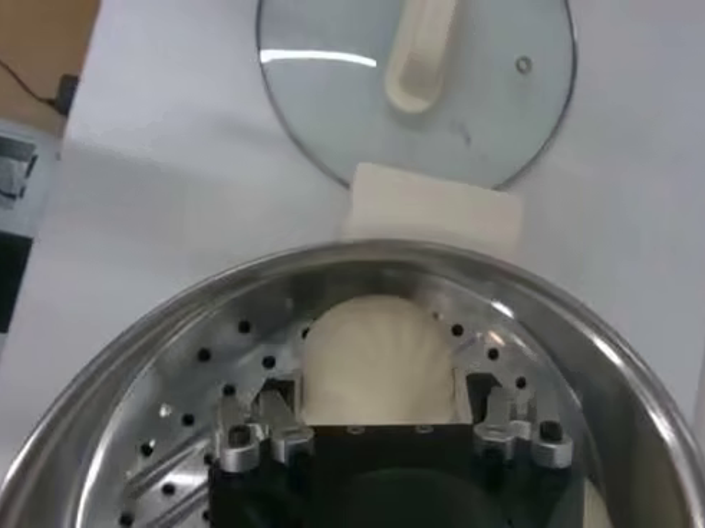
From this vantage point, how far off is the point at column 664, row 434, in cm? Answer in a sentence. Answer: From where the picture was taken, the point at column 664, row 434 is about 18.5 cm away.
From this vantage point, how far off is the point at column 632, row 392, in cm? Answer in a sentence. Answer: From where the picture was taken, the point at column 632, row 392 is about 19.2 cm away.
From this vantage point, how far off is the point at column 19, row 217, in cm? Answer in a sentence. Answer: From where the picture was taken, the point at column 19, row 217 is about 85.5 cm away.
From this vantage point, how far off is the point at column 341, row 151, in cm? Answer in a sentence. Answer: From where the picture was taken, the point at column 341, row 151 is about 39.6 cm away.
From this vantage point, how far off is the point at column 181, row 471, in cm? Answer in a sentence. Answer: From where the picture was taken, the point at column 181, row 471 is about 25.6 cm away.
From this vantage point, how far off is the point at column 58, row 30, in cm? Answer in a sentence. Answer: From where the picture was taken, the point at column 58, row 30 is about 107.3 cm away.
